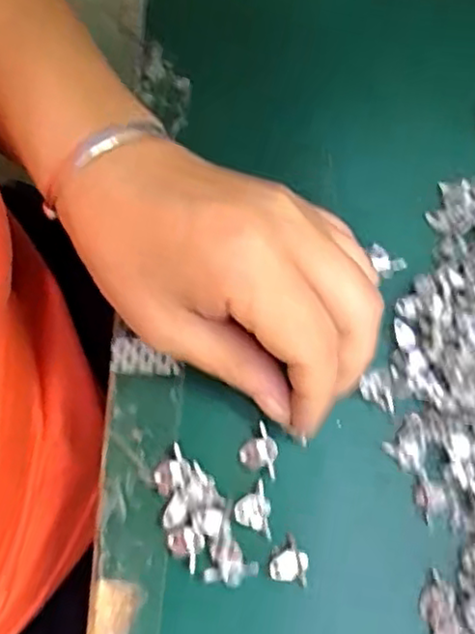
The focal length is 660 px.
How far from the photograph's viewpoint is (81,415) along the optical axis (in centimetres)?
34.7

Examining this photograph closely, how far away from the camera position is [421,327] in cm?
25.7

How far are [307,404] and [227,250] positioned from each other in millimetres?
64

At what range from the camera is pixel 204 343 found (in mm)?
231

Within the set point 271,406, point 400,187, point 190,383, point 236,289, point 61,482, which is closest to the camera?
point 236,289

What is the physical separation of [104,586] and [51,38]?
8.16 inches

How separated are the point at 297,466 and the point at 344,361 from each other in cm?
4.8

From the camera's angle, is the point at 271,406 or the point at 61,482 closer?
the point at 271,406

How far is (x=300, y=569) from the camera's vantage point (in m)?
0.240

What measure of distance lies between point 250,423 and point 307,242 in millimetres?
83

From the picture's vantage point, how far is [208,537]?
24.5cm

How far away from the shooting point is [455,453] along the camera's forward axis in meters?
0.239

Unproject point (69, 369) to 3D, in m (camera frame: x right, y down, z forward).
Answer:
(-0.084, 0.026, 0.349)

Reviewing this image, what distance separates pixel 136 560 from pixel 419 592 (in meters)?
0.102

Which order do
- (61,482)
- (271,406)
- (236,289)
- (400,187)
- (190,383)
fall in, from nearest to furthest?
1. (236,289)
2. (271,406)
3. (190,383)
4. (61,482)
5. (400,187)

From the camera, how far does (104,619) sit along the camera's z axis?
0.251 meters

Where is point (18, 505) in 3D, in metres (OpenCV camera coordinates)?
(-0.098, 0.084, 0.318)

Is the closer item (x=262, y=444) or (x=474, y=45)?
(x=262, y=444)

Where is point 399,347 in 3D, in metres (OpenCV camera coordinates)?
(0.064, 0.012, 0.257)

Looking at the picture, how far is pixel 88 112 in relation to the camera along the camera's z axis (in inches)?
9.38

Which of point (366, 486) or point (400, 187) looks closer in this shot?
point (366, 486)

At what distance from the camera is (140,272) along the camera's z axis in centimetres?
21.7
